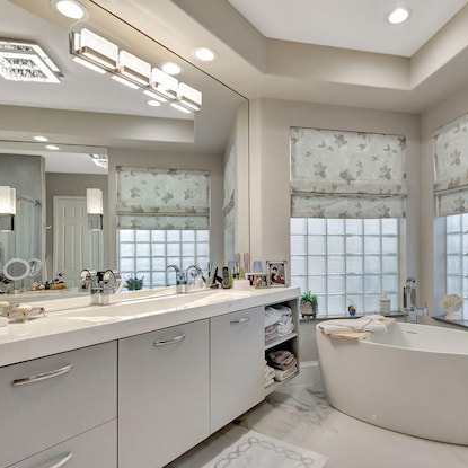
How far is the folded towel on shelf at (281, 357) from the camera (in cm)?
265.7
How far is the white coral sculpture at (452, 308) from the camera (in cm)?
298.0
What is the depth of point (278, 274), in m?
2.895
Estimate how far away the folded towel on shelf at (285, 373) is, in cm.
256.1
